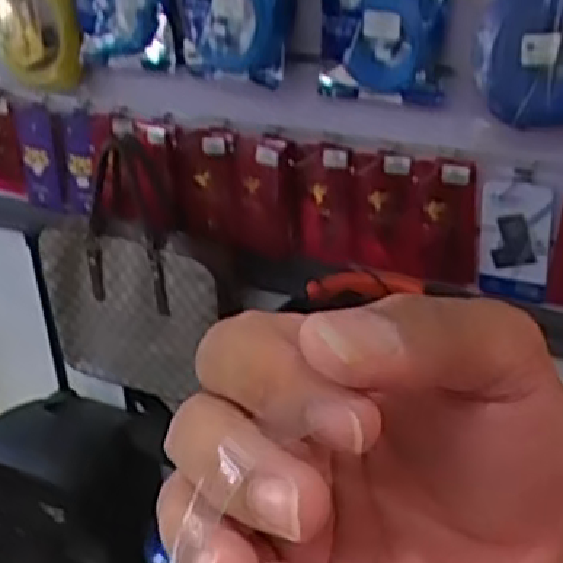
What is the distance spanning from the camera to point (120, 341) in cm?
131.6

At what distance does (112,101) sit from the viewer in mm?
1195

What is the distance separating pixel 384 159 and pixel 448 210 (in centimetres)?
10.1

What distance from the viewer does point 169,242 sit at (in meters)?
1.20

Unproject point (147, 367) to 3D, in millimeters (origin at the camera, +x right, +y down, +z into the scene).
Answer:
(-205, 132, 1335)

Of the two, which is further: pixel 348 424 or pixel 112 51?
pixel 112 51

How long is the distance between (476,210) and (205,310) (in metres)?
0.40

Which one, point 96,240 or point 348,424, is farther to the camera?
point 96,240

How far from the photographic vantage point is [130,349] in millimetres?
1318

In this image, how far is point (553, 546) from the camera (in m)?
0.25

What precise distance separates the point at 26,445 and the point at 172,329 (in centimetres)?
38.0

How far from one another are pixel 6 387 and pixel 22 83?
2.377ft

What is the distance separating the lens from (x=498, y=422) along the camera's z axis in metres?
0.21

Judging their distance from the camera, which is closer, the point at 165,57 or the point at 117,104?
the point at 165,57

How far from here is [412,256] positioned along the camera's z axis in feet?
3.73

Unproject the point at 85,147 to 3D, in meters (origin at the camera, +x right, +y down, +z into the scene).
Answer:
(-0.276, -0.188, 1.252)

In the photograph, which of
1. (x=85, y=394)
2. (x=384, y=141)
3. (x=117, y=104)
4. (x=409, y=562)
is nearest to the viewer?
(x=409, y=562)

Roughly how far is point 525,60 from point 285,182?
1.097 feet

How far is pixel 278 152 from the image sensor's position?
107.8 centimetres

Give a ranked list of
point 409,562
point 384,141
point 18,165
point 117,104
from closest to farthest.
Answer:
point 409,562 → point 384,141 → point 117,104 → point 18,165

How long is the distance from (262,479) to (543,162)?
940mm

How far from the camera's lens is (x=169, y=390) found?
1360 mm

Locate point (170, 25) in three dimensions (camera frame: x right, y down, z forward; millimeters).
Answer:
(-129, -300, 1049)
